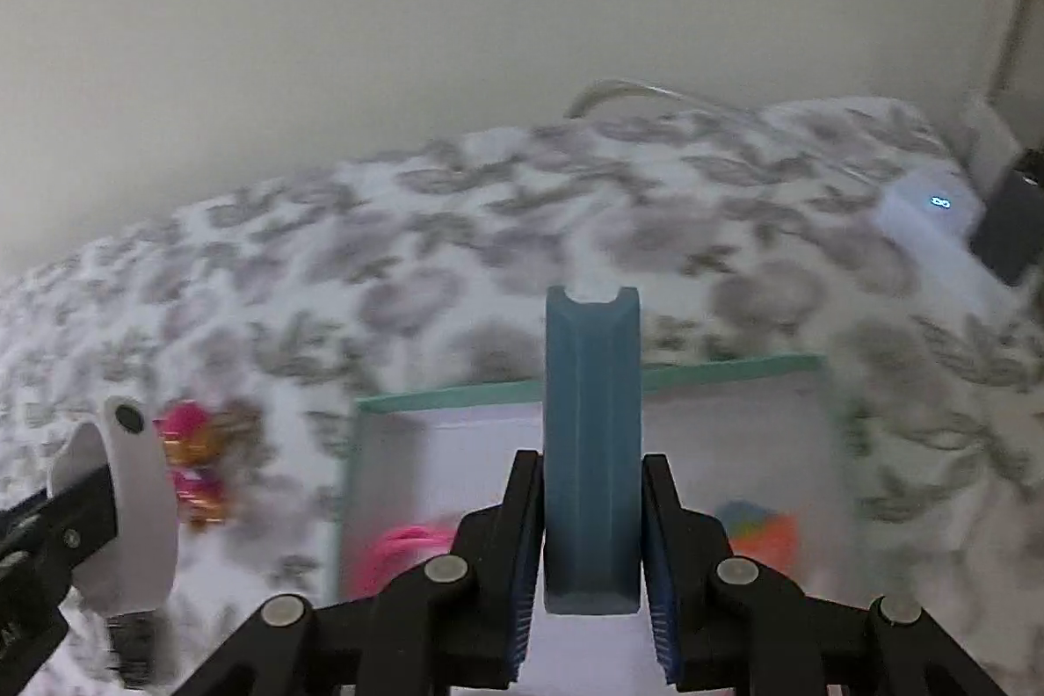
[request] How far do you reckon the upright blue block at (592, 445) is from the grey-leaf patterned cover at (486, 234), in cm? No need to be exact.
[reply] Approx. 27 cm
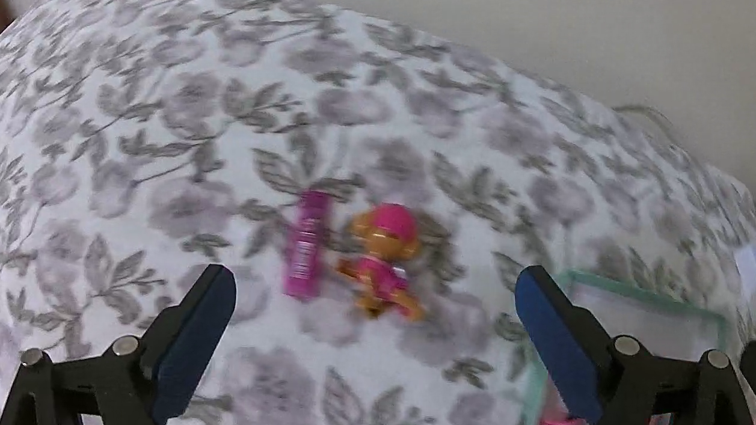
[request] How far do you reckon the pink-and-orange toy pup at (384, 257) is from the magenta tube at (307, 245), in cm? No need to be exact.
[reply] Approx. 5 cm
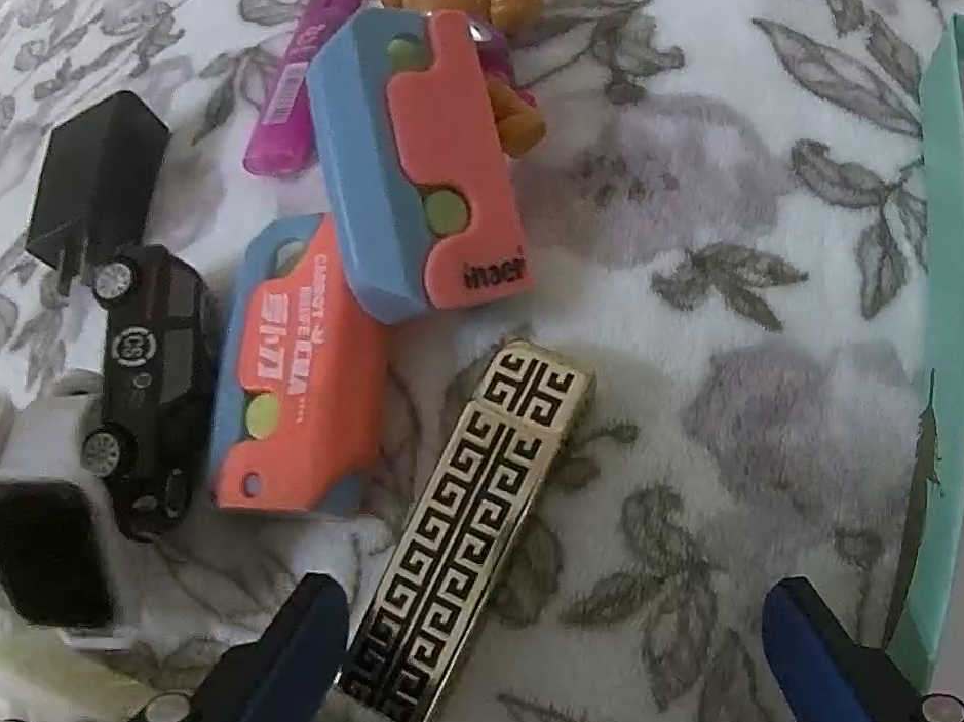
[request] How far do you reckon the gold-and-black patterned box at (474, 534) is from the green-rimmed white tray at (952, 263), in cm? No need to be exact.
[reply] Approx. 11 cm
